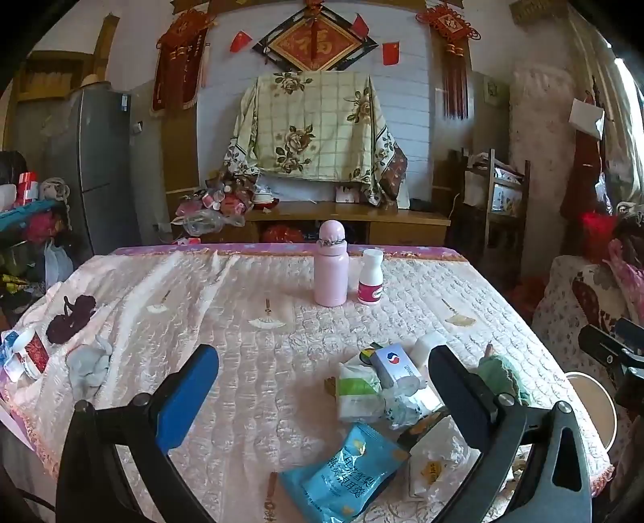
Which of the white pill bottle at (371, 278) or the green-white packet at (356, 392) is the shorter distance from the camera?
The green-white packet

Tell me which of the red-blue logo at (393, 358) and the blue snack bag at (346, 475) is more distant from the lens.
The red-blue logo

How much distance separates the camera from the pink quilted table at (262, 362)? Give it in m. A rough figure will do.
0.36 metres

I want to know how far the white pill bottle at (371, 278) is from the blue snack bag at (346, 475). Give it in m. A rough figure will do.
0.36 metres

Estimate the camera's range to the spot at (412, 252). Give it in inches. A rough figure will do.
30 inches

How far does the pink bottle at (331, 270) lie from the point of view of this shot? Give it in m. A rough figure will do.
0.46 metres

